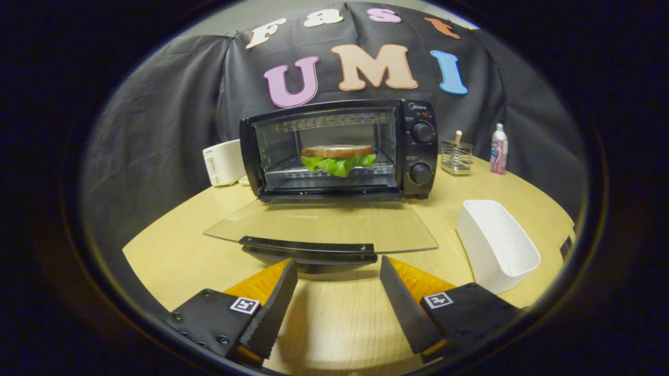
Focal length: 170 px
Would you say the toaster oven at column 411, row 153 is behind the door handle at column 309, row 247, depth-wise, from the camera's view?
yep

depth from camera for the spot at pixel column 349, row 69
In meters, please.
0.540 m

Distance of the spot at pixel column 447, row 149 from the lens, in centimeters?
42.2 cm

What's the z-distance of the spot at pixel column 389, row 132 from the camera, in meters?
0.291 m

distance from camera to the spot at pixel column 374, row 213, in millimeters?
275 mm

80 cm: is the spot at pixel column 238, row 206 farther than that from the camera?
nope

